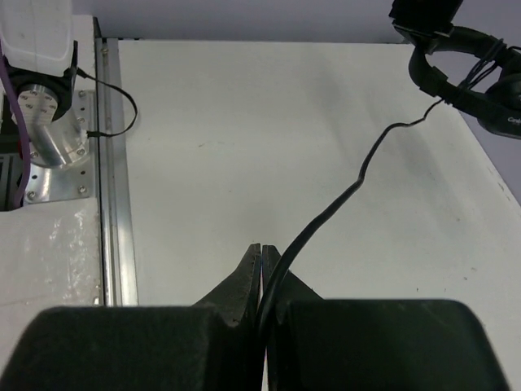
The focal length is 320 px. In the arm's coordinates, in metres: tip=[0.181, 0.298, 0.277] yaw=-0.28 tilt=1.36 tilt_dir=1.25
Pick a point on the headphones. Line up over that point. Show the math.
Headphones: pixel (496, 107)
Spot straight below the gripper: (214, 329)
Error right in the picture ≈ 0.290 m
Error up in the picture ≈ 0.211 m
Picture right, in the arm's axes = (cos(yaw), sin(yaw)) = (cos(-0.28), sin(-0.28)) = (0.961, -0.276)
Picture up, in the arm's axes = (-sin(yaw), cos(yaw)) = (0.276, 0.961)
Move = error right × picture right + error up × picture up = 0.290 × (0.961, -0.276) + 0.211 × (0.276, 0.961) = (0.337, 0.123) m
Goal = tip + move = (0.181, 0.298) + (0.337, 0.123) = (0.518, 0.421) m
Distance to move = √(0.337² + 0.123²) = 0.359 m
Lined up to begin with (within 0.02 m)? 0.359 ≥ 0.02, so no
